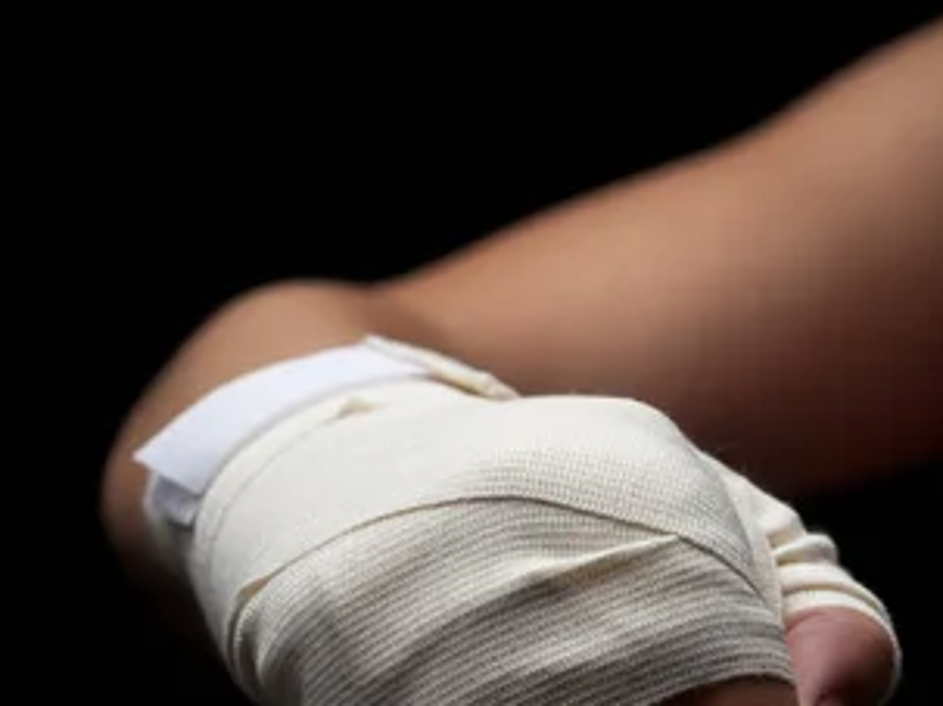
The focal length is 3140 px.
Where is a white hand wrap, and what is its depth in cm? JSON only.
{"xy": [468, 576], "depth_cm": 53.4}
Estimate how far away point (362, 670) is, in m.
0.536
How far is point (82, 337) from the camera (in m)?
0.783
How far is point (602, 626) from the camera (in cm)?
53.3
